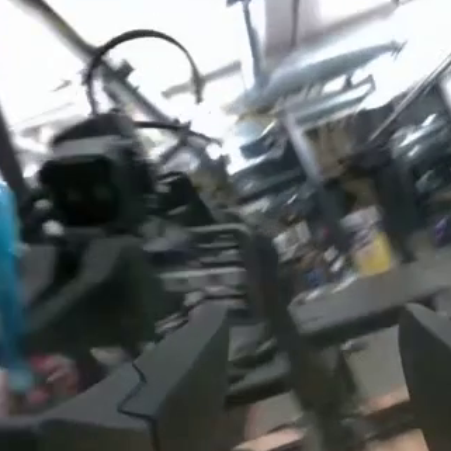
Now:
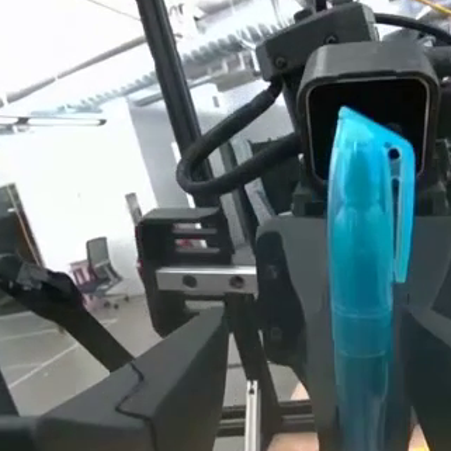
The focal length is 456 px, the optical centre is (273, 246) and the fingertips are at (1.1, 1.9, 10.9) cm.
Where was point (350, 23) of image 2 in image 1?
[103, 127]
